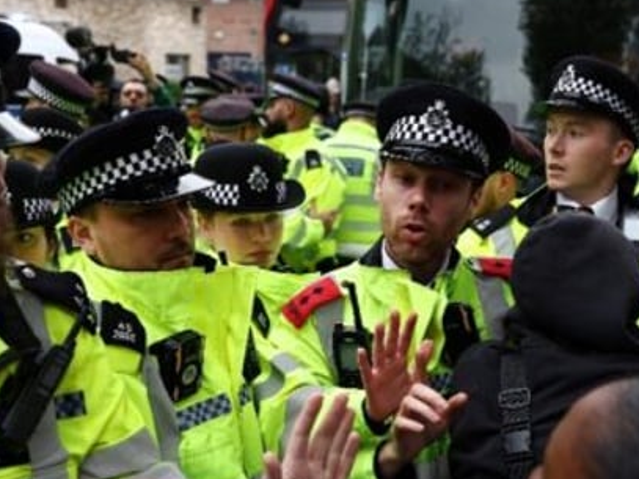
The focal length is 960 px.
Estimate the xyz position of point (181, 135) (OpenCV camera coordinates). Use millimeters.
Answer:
(-402, -301, 2777)

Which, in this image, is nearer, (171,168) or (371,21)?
(171,168)

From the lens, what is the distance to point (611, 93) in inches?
142

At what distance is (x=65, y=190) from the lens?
2703mm

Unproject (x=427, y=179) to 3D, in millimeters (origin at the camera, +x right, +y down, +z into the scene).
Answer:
(318, -175, 2843)

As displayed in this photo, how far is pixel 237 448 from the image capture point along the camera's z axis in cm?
263

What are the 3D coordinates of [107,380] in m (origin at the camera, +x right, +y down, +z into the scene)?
(-0.44, 0.29, 1.95)

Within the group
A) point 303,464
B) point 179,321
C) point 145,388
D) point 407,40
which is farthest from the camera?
point 407,40

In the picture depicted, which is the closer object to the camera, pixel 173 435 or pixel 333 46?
pixel 173 435

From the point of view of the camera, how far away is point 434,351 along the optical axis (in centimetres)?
265

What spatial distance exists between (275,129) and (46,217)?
19.2 ft

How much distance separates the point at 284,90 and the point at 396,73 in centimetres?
147

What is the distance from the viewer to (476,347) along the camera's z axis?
214 cm

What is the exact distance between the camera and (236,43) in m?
62.3

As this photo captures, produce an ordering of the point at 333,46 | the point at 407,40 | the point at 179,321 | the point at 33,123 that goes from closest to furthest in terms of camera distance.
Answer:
the point at 179,321 → the point at 33,123 → the point at 407,40 → the point at 333,46

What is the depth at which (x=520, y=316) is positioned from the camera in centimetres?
209

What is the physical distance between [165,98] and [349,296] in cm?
1065

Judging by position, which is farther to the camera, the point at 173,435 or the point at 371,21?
the point at 371,21

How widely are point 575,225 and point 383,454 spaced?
27.2 inches

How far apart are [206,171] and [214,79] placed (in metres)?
8.94

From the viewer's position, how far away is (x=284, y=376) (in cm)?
256

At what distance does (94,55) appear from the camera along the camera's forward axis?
38.5 ft

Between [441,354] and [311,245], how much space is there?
3341 mm
